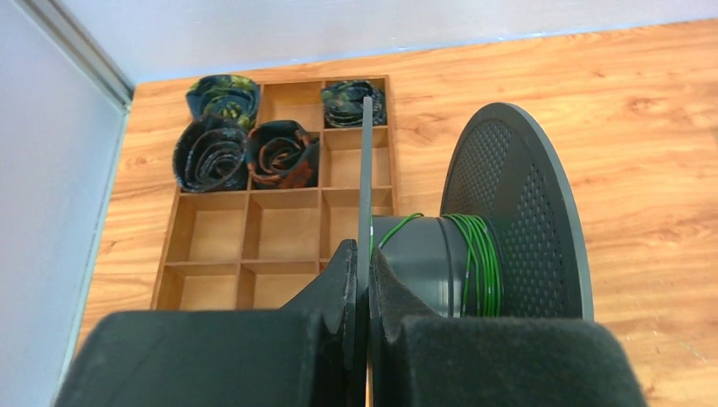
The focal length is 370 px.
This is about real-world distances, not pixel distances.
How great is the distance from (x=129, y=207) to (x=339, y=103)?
1.013 feet

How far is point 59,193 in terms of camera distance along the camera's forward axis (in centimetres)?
46.3

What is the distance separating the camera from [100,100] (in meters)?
0.55

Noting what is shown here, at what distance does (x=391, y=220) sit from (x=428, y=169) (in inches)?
12.40

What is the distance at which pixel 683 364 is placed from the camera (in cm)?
36.5

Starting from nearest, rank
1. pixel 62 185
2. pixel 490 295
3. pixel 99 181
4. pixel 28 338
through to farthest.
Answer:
pixel 490 295 → pixel 28 338 → pixel 62 185 → pixel 99 181

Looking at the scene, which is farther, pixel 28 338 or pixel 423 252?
pixel 28 338

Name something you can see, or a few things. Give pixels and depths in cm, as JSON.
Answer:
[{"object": "spool", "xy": [516, 212], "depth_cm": 15.3}]

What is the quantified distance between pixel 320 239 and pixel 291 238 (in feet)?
0.21

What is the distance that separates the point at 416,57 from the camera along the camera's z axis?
56.9cm

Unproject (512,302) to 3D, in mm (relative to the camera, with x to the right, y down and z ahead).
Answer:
(61, 39, 150)

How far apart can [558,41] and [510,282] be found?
0.56 m

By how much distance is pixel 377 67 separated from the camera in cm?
56.5

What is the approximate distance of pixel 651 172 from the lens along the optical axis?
1.511ft

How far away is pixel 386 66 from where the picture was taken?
56.4 centimetres

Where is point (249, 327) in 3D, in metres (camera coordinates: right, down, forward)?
(-0.011, 0.011, 0.033)

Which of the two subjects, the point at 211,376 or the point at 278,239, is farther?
the point at 278,239

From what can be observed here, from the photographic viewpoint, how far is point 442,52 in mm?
571
